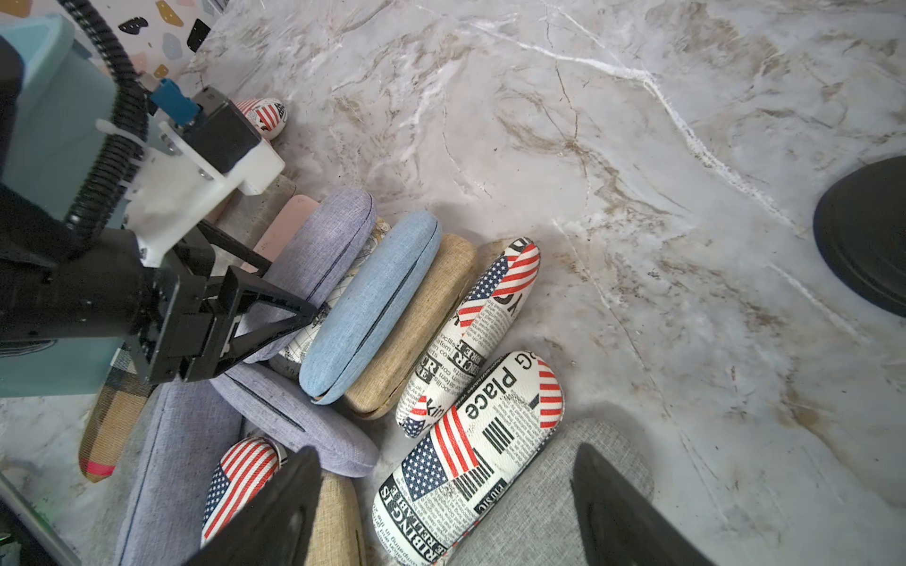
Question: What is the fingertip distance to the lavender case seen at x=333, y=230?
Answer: Approximately 19 cm.

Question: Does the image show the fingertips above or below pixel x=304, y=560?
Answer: In the image, the fingertips are above pixel x=304, y=560.

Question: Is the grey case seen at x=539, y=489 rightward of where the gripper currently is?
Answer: yes

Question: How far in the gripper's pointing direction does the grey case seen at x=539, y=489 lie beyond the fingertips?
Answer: It's 6 cm.

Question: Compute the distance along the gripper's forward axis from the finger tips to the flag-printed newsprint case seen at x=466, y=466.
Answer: 8 cm or so.

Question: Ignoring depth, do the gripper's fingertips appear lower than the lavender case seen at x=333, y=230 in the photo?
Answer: Yes.

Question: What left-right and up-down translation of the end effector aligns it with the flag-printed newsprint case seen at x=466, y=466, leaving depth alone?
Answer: 1 cm to the right and 11 cm down should do it.

